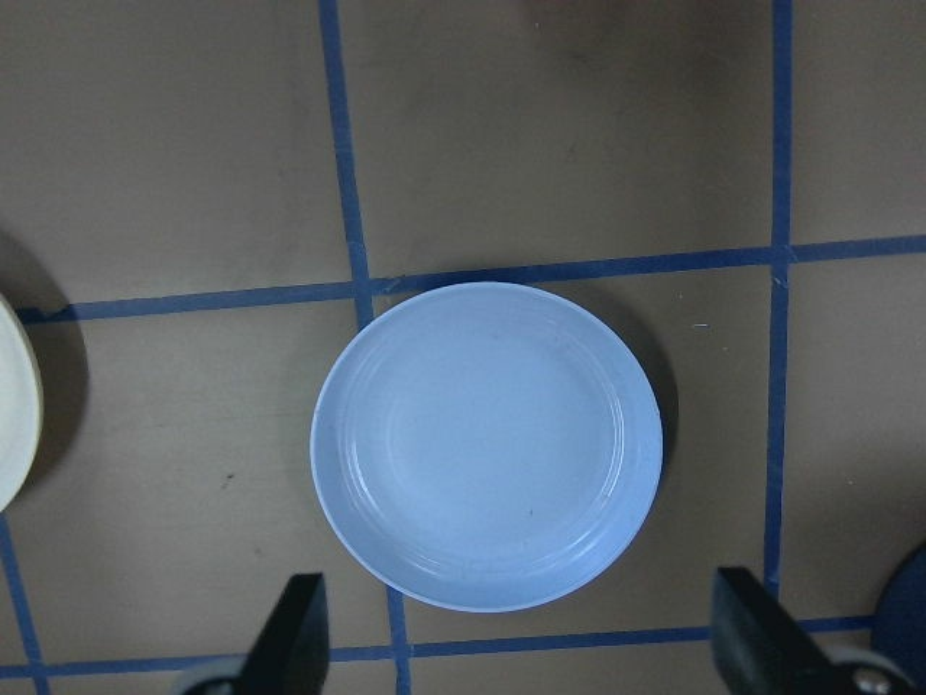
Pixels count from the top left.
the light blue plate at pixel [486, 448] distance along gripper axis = 24.4 centimetres.
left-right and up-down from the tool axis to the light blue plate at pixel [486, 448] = 0.2 centimetres left; 2.7 centimetres down.
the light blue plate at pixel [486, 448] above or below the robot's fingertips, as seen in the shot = Above.
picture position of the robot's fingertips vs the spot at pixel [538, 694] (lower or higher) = Higher.
